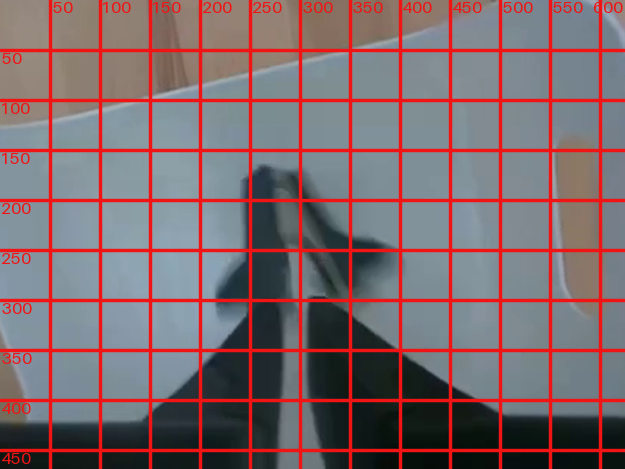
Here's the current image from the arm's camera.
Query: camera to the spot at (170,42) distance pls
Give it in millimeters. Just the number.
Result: 190
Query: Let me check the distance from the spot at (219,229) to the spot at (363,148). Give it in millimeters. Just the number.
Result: 66
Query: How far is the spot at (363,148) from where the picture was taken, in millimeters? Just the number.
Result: 199
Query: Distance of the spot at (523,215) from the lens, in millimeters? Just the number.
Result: 228
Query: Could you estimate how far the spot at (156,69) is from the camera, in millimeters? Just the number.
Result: 191
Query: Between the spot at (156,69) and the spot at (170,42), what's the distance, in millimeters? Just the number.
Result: 12
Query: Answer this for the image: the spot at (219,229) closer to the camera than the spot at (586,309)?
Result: yes
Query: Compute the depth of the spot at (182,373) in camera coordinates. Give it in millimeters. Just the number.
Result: 206
